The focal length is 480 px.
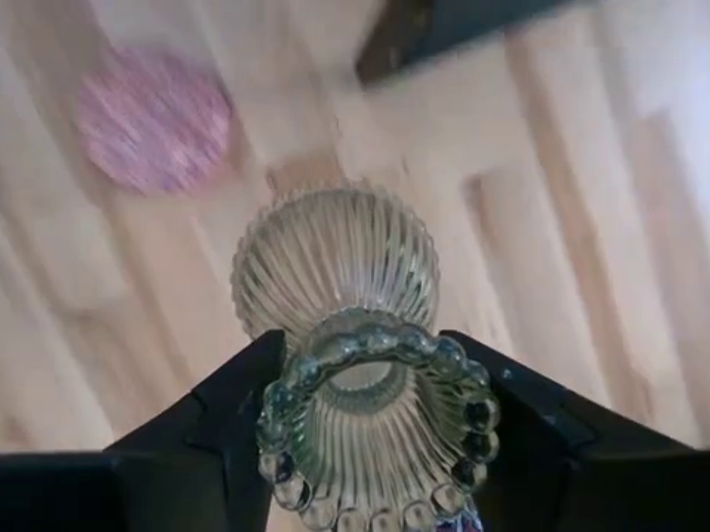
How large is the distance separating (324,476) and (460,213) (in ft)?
0.622

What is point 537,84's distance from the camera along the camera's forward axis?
9.74 inches

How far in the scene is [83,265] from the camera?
9.14 inches

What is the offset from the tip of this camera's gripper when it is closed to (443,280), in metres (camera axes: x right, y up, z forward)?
(0.043, 0.012, 0.150)

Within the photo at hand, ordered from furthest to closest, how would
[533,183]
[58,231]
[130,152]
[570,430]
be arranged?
[533,183] > [58,231] > [130,152] > [570,430]

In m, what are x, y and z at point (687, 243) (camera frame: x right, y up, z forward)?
(0.181, 0.012, 0.274)

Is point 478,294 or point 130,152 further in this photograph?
point 478,294

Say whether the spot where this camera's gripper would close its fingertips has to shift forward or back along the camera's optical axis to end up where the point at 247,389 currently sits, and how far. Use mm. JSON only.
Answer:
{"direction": "back", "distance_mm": 35}

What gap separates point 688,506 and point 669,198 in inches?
10.57

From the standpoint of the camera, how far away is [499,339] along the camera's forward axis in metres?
0.270

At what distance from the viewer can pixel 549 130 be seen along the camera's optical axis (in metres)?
0.252

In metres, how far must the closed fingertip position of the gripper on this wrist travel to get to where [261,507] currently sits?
0.041

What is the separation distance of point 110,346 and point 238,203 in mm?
100

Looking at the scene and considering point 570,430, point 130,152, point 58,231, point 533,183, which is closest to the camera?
point 570,430

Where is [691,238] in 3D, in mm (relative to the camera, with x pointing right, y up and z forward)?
(183, 15, 274)

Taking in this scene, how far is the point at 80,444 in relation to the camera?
248 millimetres

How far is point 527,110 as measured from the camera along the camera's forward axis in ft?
0.817

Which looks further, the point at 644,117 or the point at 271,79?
the point at 644,117

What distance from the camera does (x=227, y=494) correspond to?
0.196ft

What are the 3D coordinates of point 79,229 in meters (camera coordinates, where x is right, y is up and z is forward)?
(-0.136, 0.018, 0.229)

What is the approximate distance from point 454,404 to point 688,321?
258 millimetres

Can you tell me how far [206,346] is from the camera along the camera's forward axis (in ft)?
0.815

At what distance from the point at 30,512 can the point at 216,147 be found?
183mm

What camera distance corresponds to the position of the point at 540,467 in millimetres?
67

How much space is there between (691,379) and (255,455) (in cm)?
30.5

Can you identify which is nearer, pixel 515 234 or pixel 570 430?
pixel 570 430

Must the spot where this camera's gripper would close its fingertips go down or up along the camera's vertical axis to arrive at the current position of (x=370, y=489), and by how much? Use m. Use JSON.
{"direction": "down", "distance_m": 0.022}
